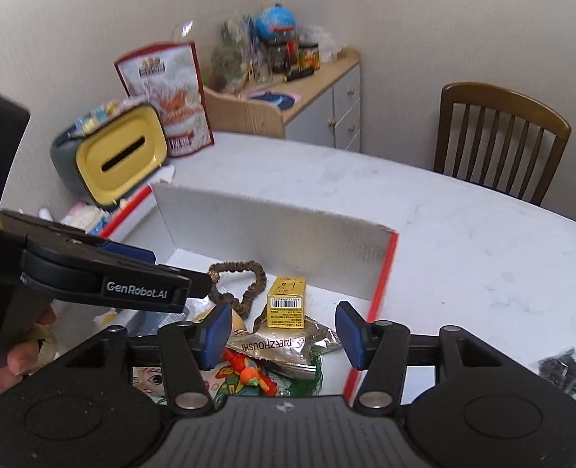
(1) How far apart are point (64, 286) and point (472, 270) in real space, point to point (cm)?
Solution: roughly 39.2 cm
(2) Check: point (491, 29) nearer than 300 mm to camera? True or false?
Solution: false
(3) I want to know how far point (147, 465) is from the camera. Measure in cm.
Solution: roughly 3.6 cm
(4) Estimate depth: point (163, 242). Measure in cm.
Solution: roughly 38.1 cm
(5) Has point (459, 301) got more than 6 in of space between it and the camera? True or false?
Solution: true
